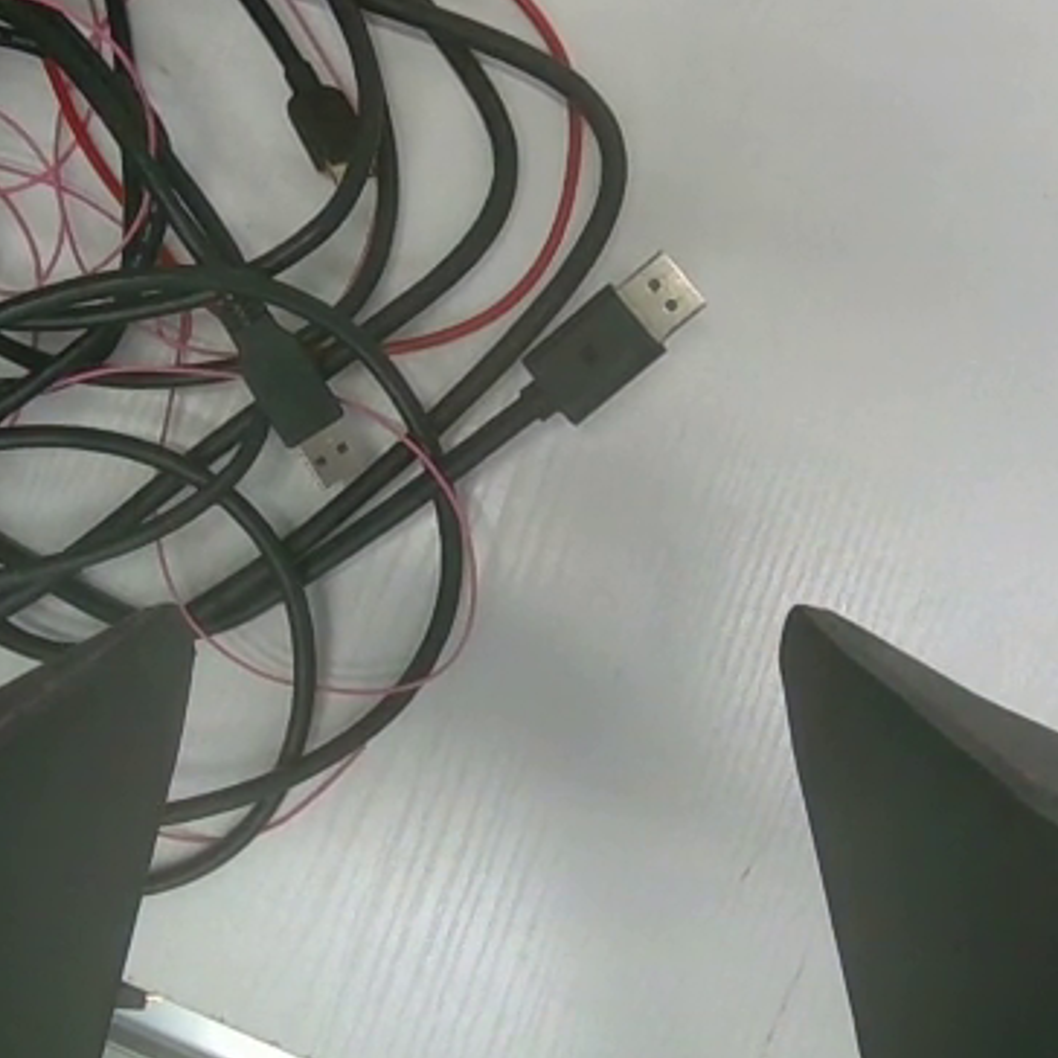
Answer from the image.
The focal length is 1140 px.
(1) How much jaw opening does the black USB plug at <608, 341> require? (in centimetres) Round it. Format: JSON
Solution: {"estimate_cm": 2}
